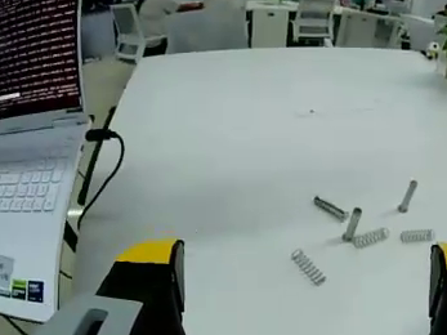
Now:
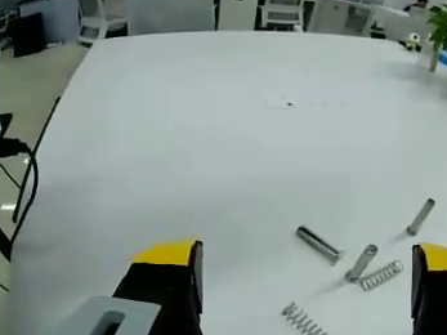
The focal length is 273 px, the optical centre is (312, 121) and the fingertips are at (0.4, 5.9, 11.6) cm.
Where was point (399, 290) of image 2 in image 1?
[387, 254]
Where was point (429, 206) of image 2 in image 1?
[413, 186]
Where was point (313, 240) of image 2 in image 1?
[322, 208]
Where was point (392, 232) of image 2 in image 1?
[386, 208]
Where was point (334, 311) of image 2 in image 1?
[331, 260]
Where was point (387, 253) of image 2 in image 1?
[379, 222]
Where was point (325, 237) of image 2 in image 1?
[332, 208]
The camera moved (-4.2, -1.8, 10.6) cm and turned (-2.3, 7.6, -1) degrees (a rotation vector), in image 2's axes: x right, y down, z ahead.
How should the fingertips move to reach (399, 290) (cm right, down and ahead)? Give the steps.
In image 1: (387, 254)
Lens distortion: too large to triangulate
Depth ≈ 24.4 cm
Right of the camera ≈ 9.4 cm
Down from the camera ≈ 18.3 cm
From the fingertips = (right, down, depth) - fingertips = (9.4, 18.3, 24.4) - (0.4, 5.9, 11.6) = (9.0, 12.4, 12.8) cm
Between the fingers? no
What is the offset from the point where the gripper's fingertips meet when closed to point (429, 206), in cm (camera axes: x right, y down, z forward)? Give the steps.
In image 1: (413, 186)
Lens distortion: too large to triangulate
Depth ≈ 29.4 cm
Right of the camera ≈ 14.0 cm
Down from the camera ≈ 10.2 cm
From the fingertips = (right, down, depth) - fingertips = (14.0, 10.2, 29.4) - (0.4, 5.9, 11.6) = (13.6, 4.3, 17.8) cm
Between the fingers? no
